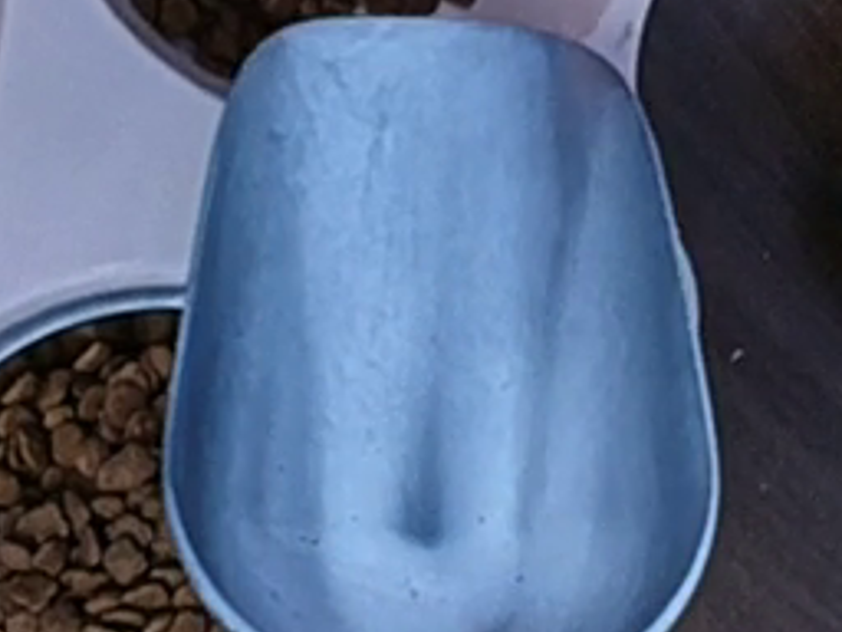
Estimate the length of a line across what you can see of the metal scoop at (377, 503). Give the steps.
True size ≈ 5.5 cm
Opposite edges: (169, 503), (715, 503)
Apparent size = 715 − 169 = 546 px
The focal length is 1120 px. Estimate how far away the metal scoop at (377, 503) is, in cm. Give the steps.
Depth = focal length × true size / apparent size = 1120 × 5.5 / 546 = 11.3 cm
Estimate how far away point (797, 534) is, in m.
0.291
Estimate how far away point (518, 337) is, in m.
0.117
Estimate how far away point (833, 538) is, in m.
0.295
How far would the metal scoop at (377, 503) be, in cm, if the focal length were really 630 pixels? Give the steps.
Depth = focal length × true size / apparent size = 630 × 5.5 / 546 = 6.3 cm
